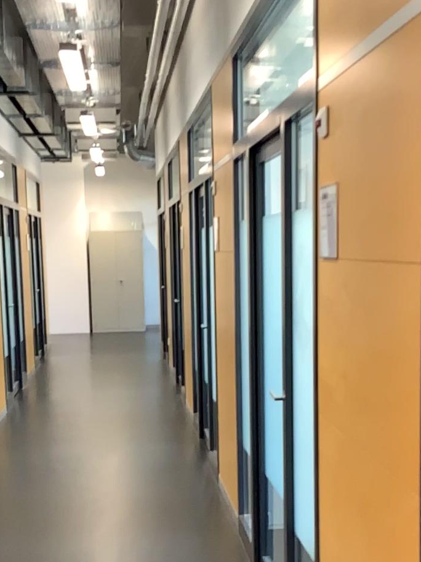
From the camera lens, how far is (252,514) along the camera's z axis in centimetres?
481

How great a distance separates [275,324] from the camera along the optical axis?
14.4 ft

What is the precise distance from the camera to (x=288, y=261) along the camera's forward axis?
4.23 m

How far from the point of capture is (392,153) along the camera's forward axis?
2201 mm

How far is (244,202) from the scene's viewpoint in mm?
4691

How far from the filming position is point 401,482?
7.03 feet

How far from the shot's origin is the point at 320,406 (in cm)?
292

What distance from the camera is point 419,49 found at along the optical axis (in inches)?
77.9

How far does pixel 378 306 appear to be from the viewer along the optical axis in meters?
2.35
